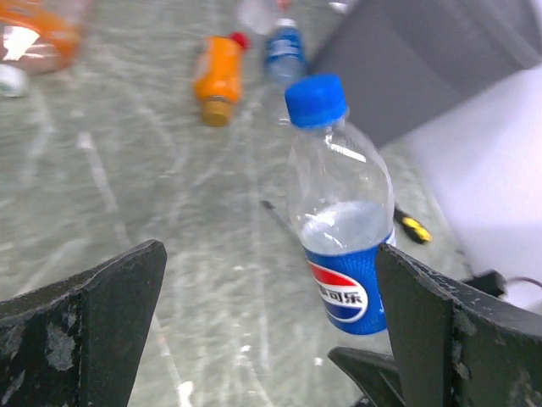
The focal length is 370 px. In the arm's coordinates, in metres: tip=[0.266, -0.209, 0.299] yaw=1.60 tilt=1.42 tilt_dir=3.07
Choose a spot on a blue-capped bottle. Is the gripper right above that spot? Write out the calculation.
Blue-capped bottle: at (340, 197)
Going straight down, the gripper lands at: (118, 338)
Error right in the image ≈ 0.052 m
Error up in the image ≈ 0.046 m
Image right, in the arm's axes = (cos(yaw), sin(yaw)) = (cos(1.60), sin(1.60)) = (-0.029, 1.000)
Image up, in the arm's axes = (-sin(yaw), cos(yaw)) = (-1.000, -0.029)
Move = error right * image right + error up * image up = 0.052 * (-0.029, 1.000) + 0.046 * (-1.000, -0.029) = (-0.048, 0.051) m
Goal = tip + move = (0.266, -0.209) + (-0.048, 0.051) = (0.218, -0.158) m
Distance to move = sqrt((-0.048)^2 + 0.051^2) = 0.070 m
Lined up (within 0.02 m)? 0.070 >= 0.02, so no
